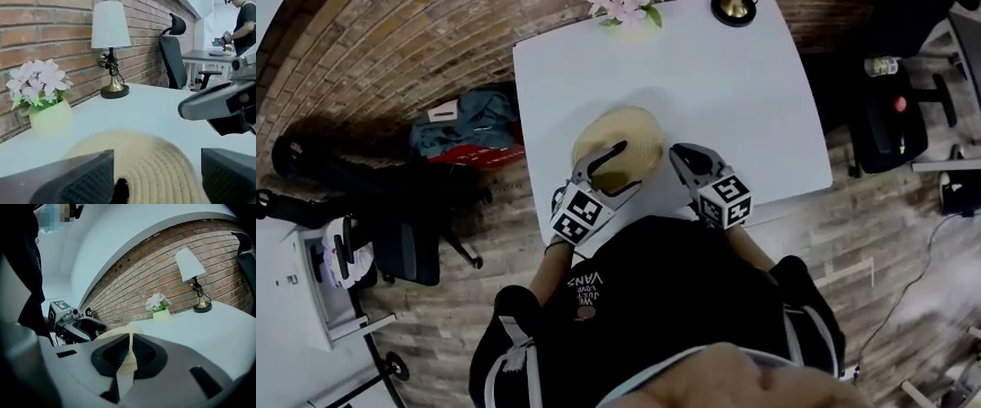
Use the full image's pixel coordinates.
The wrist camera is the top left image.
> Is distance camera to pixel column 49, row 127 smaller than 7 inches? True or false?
false
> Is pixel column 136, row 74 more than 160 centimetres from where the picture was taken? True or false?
false
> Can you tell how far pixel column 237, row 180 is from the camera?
5.1 centimetres
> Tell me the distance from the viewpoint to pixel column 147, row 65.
102.7 centimetres
